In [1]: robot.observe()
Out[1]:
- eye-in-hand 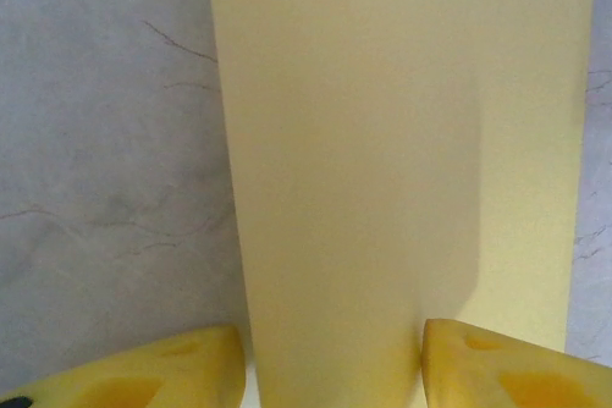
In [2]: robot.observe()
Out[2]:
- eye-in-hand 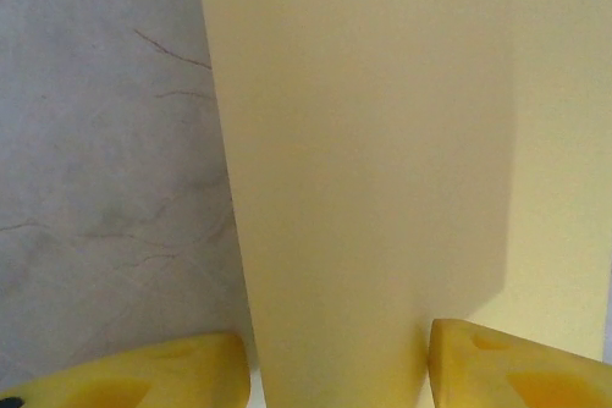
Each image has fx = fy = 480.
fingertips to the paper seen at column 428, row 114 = 19 mm to the right; 41 mm up; 16 mm forward
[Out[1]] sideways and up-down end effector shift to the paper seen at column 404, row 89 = 15 mm to the right; 44 mm up
